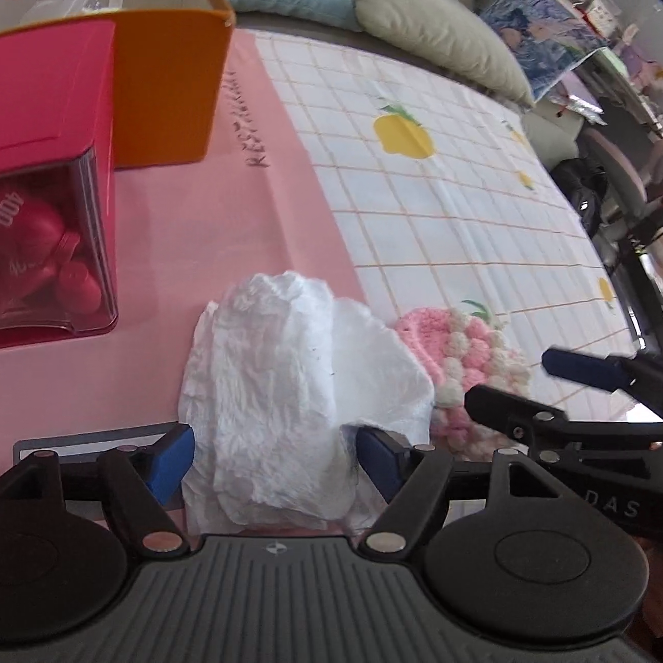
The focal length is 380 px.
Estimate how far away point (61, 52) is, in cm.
10.0
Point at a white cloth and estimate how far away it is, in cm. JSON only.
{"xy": [286, 364], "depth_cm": 14.6}
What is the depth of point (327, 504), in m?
0.134
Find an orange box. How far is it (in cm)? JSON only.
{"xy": [170, 51], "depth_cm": 15.3}
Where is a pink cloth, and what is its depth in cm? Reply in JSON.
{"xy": [462, 353], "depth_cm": 19.8}
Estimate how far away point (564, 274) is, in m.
0.331
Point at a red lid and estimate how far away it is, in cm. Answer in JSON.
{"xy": [8, 102], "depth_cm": 8.5}
